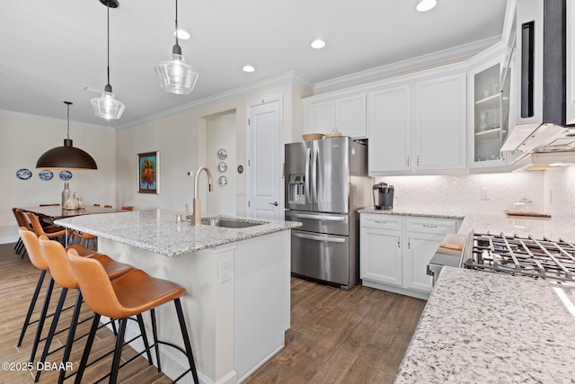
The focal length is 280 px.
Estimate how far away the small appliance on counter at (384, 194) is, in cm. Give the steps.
Edge pixels: (383, 182), (383, 210)
True size ≈ 33.6 cm
Size in the image = 210 − 182 = 28 px
Distance = focal length × true size / size in the image = 280 × 33.6 / 28 = 336.0 cm
